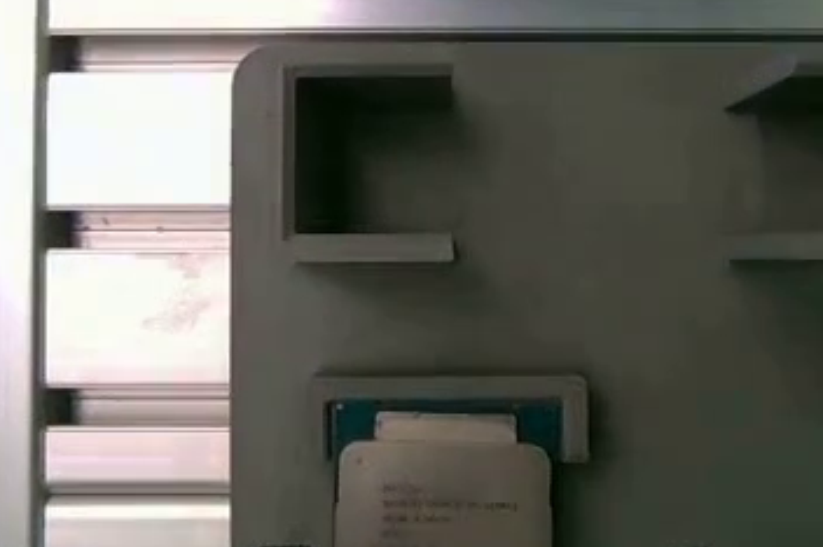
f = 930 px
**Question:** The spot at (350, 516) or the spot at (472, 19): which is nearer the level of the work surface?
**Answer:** spot at (472, 19)

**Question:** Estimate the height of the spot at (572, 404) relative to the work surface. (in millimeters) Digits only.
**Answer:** 19

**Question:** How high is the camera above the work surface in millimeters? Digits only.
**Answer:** 209

